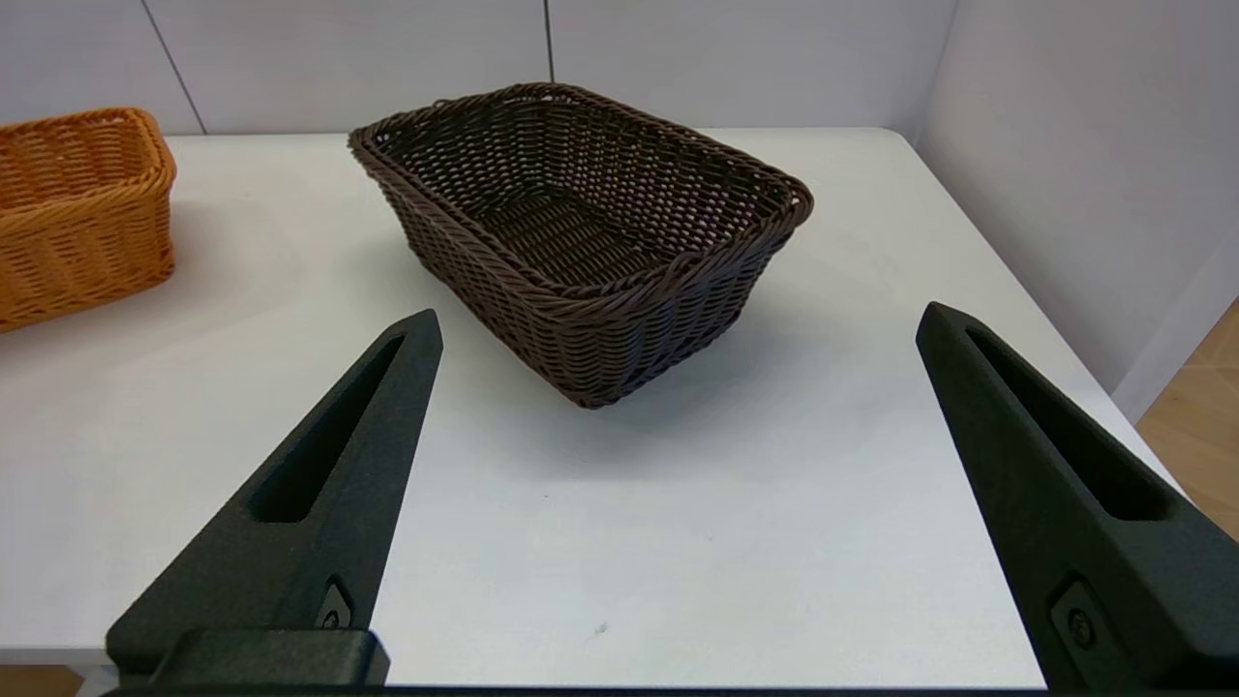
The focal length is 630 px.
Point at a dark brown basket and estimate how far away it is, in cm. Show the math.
Pixel: (600, 226)
Opposite edges: (473, 312), (636, 111)
Size in the image = √((636 − 473)² + (312 − 111)²) = 259 px
Real size ≈ 19.6 cm
Depth = focal length × real size ÷ size in the image = 630 × 19.6 ÷ 259 = 47.7 cm
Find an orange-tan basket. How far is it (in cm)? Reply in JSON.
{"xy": [88, 167], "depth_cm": 54.8}
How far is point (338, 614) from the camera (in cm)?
7.9
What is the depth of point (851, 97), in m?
0.67
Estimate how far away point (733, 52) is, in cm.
64.6
